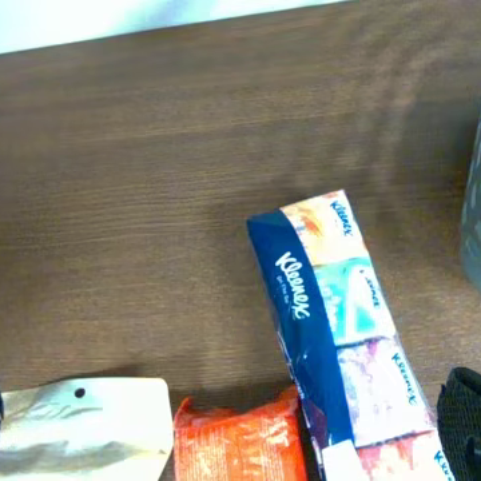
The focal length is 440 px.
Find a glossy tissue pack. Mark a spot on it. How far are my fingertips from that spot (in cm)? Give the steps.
Where the fingertips would meet: at (228, 396), depth ≈ 9.5 cm
Glossy tissue pack: at (369, 414), depth ≈ 24.2 cm
Ahead = object depth - fingertip depth = 24.2 - 9.5 = 14.7 cm
Right of the fingertips ≈ 7.7 cm
Down from the fingertips ≈ 6.3 cm
Total distance = √(ahead² + right² + down²) = √(14.7² + 7.7² + 6.3²) = 17.8 cm
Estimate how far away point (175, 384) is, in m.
0.320
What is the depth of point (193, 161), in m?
0.400
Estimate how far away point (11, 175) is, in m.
0.423
